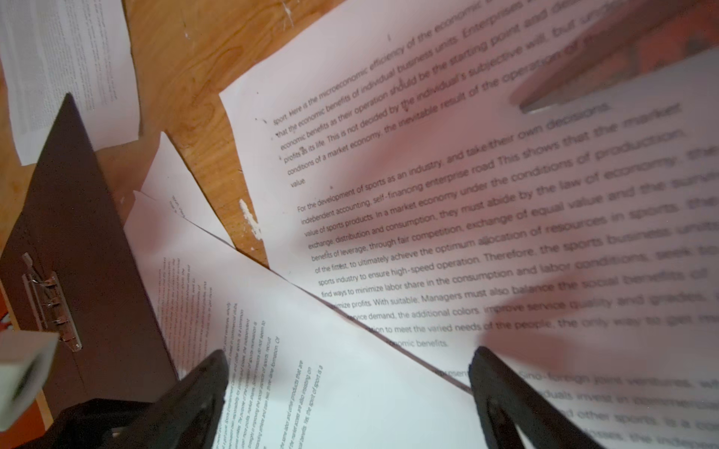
**Question:** Hand placement for shoving the folder at column 71, row 279 toward the gripper: right or left side of it, from the camera's view?
**Answer:** left

**Question:** If this photo were cropped to just its right half, would most of the folder at column 71, row 279 survive the crop?
**Answer:** no

